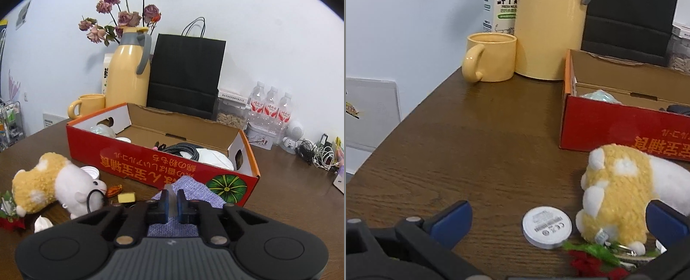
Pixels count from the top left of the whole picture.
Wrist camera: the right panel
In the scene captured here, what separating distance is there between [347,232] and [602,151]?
202 millimetres

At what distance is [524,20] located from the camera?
1.580 ft

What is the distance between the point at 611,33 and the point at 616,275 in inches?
22.66

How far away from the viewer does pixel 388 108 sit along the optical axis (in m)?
0.945

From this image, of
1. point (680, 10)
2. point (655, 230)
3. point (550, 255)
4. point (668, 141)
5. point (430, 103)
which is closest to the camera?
point (655, 230)

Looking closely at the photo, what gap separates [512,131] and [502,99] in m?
0.100

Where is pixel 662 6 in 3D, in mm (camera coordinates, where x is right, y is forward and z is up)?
(326, 516, 315)

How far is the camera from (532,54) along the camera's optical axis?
0.501 meters

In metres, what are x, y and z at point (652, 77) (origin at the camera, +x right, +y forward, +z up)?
(0.255, 0.469, 0.121)

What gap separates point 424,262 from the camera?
0.247 ft

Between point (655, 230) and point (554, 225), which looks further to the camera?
point (554, 225)

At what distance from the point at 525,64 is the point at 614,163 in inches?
13.76

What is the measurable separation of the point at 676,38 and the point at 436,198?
60.9cm

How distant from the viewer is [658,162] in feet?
0.740

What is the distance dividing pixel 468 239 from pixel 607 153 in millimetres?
137

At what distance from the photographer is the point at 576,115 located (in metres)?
0.296

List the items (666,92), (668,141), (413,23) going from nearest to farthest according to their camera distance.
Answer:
(668,141) → (666,92) → (413,23)

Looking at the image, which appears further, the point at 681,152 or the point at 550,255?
the point at 681,152

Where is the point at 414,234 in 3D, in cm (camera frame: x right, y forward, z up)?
(-3.7, 8.7, -3.2)

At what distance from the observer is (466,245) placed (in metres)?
0.206

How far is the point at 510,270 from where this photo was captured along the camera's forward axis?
189 mm

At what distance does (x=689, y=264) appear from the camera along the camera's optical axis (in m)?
0.062

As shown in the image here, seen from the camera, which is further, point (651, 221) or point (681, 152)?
point (681, 152)
